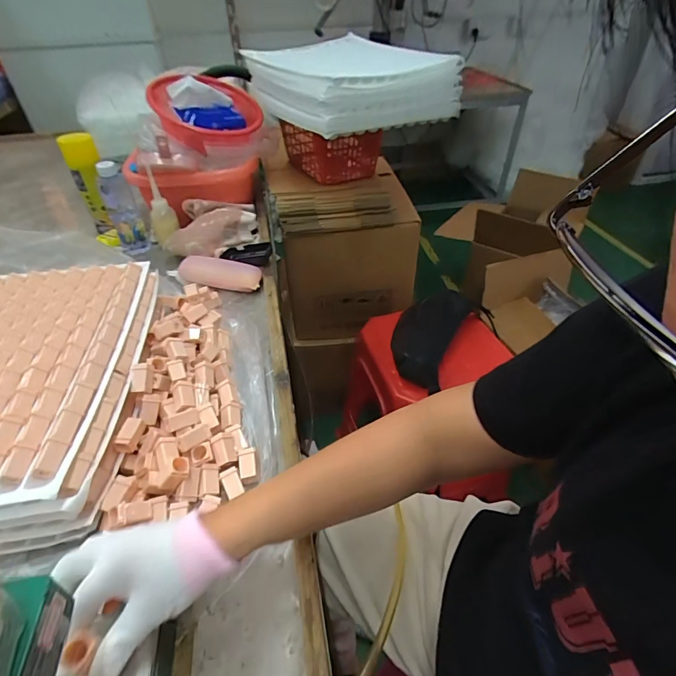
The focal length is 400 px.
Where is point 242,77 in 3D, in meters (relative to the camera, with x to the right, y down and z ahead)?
(-0.252, -0.685, 1.049)

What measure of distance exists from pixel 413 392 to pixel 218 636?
0.516 metres

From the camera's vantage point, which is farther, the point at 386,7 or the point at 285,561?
the point at 386,7

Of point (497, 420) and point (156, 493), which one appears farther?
point (156, 493)

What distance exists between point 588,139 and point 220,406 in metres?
2.506

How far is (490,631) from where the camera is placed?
0.396m

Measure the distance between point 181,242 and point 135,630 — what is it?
0.651 metres

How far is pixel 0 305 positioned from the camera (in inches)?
21.90

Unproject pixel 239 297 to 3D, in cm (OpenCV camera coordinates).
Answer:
(-17.8, -7.2, 72.2)

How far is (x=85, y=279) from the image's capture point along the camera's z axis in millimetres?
597

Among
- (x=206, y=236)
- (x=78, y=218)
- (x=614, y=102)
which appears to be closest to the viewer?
(x=206, y=236)

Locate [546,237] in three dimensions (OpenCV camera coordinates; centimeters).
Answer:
(82.7, -39.9, 158.5)

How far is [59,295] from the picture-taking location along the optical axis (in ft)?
1.863

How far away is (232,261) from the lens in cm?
73.5

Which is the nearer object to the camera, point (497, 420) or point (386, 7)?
point (497, 420)

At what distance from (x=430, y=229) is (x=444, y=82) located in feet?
3.709

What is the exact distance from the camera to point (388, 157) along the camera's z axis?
231.2 cm

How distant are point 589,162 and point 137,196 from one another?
2.373 meters

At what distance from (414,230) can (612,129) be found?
2.122m

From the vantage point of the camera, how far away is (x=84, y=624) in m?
0.287

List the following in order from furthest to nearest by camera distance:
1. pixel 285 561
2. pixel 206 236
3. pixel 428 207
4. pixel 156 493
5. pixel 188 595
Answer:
pixel 428 207 > pixel 206 236 > pixel 156 493 > pixel 285 561 > pixel 188 595

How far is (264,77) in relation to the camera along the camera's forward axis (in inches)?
31.33

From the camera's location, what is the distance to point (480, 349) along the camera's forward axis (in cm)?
80.4
